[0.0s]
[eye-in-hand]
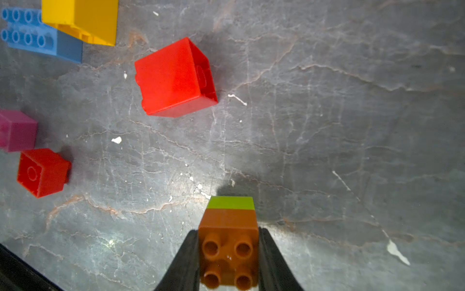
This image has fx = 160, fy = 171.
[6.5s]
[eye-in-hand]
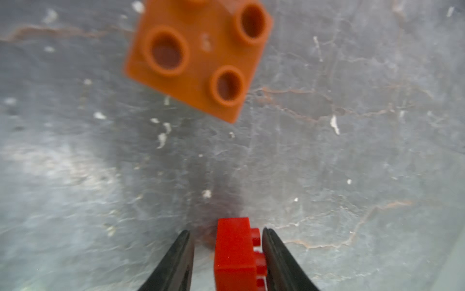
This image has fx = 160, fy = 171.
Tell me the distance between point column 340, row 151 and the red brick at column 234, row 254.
111 mm
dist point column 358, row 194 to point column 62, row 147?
210 mm
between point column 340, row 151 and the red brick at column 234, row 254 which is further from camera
Point column 340, row 151
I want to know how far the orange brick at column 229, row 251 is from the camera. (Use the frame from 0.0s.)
82 mm
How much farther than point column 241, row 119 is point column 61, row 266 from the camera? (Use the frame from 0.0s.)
71 mm
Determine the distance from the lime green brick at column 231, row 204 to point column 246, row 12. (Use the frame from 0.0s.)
120 mm
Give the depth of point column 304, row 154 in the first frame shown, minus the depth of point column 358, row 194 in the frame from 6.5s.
-41 mm
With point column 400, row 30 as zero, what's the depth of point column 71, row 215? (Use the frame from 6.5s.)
-51 mm
